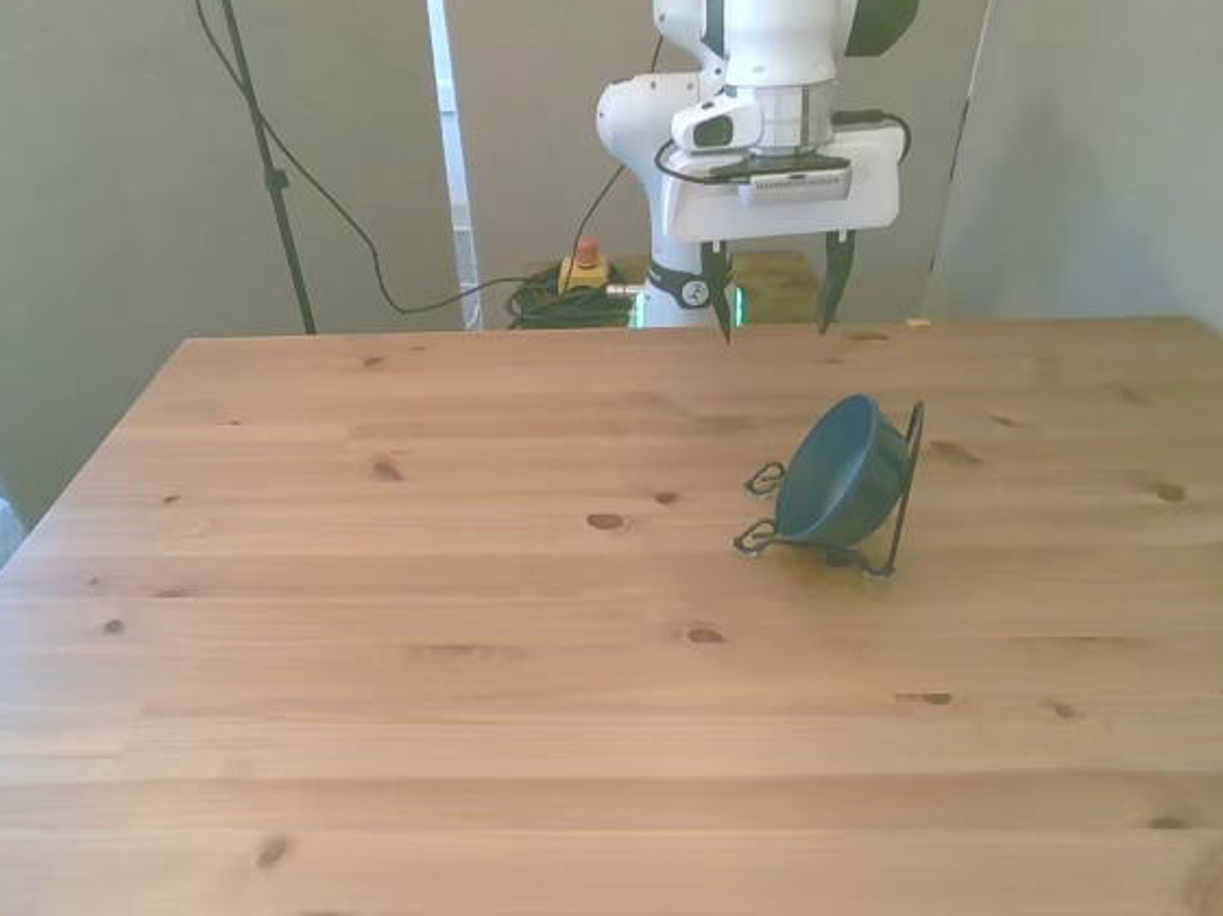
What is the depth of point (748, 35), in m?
0.644
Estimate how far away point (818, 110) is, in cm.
66.1
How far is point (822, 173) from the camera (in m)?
0.705
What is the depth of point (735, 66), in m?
0.668
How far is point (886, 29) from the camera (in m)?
0.708
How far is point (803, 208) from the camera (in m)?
0.716
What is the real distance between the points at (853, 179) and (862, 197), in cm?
1.6
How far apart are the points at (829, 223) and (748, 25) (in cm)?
17.7
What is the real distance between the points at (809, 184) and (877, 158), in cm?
5.6
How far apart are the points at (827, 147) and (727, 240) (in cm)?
10.9
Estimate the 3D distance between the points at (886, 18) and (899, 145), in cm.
10.3
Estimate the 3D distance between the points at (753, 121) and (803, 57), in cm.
5.6
